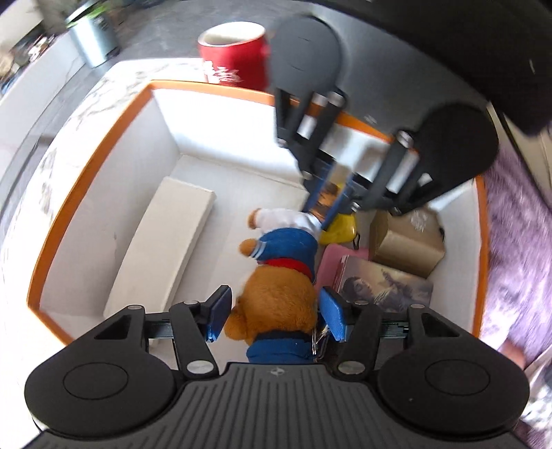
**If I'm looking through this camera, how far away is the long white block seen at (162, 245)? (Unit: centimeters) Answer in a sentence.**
The long white block seen at (162, 245) appears at a camera distance of 22.6 centimeters.

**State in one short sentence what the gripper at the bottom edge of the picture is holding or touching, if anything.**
Its fingers are on either side of an orange and blue plush toy, though it isn't clear whether they are gripping it.

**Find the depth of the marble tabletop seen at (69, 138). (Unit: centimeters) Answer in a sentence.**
The z-distance from the camera to the marble tabletop seen at (69, 138) is 29.2 centimeters.

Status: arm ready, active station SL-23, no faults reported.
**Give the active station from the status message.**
Station SL-23

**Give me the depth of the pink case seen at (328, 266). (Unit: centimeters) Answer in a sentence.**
The pink case seen at (328, 266) lies at roughly 21.7 centimeters from the camera.

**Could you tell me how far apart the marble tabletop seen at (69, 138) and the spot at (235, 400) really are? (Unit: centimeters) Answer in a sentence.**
Taking depth into account, the marble tabletop seen at (69, 138) and the spot at (235, 400) are 44.3 centimeters apart.

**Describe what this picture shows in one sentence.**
Two black grippers reach into a white bin with an orange rim that holds a plush toy, a long white block and several other small items.

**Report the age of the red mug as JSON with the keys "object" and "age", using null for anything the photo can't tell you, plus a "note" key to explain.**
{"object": "red mug", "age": null, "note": "The mug's age can't be told from the photo."}

